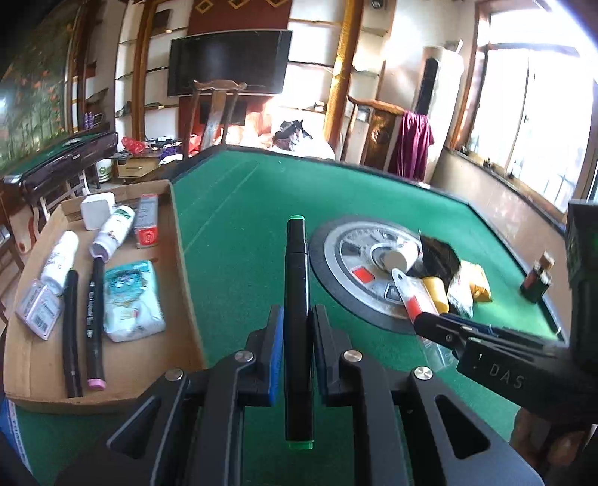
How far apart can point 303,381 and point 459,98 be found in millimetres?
2329

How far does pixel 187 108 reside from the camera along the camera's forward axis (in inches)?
74.12

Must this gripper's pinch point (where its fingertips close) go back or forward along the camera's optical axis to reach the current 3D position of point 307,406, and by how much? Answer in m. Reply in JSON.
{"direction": "back", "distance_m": 0.042}

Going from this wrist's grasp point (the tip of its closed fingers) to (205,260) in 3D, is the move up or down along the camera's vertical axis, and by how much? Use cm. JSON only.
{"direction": "up", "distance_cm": 2.5}

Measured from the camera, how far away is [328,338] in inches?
3.58

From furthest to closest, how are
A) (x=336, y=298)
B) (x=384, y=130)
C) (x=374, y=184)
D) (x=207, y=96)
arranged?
(x=207, y=96)
(x=384, y=130)
(x=374, y=184)
(x=336, y=298)

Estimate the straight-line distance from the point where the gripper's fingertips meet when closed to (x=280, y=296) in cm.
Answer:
9.6

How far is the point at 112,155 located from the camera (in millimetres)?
1187

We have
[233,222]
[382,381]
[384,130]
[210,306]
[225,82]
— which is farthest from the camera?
[384,130]

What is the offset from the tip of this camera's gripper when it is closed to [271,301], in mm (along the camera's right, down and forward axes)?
(-25, 14, 87)

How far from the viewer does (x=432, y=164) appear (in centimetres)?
166.9

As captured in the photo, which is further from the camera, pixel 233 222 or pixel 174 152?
pixel 174 152

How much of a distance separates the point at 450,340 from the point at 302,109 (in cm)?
225.7

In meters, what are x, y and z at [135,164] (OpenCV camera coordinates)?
(-1.738, -0.924, 1.872)

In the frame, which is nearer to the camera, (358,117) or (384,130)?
(384,130)

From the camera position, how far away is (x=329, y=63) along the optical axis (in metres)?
1.564

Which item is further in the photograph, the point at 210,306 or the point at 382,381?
the point at 210,306

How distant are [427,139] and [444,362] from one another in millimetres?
1242

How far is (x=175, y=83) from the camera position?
1.600 m

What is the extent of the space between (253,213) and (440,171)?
203.8 centimetres

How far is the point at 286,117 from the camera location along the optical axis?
1937 mm

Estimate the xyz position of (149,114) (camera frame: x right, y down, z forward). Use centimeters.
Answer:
(-172.9, -158.9, 190.3)

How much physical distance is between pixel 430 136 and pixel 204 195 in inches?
47.36

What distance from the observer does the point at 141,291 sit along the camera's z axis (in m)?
0.160

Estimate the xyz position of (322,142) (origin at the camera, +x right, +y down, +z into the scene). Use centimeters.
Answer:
(20.8, -92.3, 180.4)

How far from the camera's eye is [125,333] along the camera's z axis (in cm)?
13.5

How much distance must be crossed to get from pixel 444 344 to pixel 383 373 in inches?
3.62
